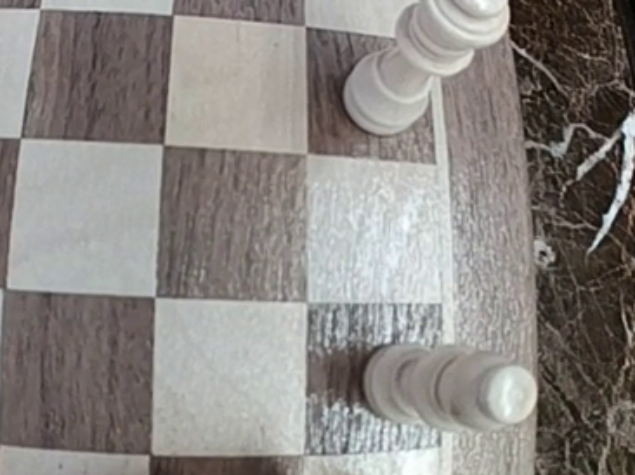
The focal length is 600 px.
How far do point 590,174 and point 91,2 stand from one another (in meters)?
0.149

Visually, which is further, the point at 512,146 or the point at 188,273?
the point at 512,146

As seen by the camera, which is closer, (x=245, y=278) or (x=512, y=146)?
(x=245, y=278)

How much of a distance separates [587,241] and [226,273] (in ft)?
0.368

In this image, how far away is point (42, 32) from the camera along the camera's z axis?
0.370 ft

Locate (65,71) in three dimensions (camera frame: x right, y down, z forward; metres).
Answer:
(-0.052, -0.034, 0.113)

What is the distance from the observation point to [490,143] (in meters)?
0.136

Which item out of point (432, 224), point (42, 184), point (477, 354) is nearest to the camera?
point (477, 354)

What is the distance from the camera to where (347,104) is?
125mm

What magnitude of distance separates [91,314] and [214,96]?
2.01 inches

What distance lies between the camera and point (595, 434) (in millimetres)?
158

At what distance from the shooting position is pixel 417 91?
11.2cm

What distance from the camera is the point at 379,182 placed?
0.126m

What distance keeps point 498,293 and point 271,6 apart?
0.082 m

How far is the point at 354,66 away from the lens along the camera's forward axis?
12.3cm

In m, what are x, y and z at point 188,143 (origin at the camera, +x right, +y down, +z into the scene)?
(-0.026, -0.019, 0.117)

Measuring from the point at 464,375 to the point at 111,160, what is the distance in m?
0.077

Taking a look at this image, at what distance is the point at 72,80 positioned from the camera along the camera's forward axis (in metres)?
0.113

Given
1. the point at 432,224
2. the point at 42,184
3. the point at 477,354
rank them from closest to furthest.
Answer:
the point at 477,354
the point at 42,184
the point at 432,224

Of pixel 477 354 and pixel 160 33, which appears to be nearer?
pixel 477 354

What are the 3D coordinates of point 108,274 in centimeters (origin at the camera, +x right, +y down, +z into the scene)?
(-4.0, 0.7, 10.9)

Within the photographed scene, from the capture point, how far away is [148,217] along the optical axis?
0.113 metres

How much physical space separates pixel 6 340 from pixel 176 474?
41 millimetres
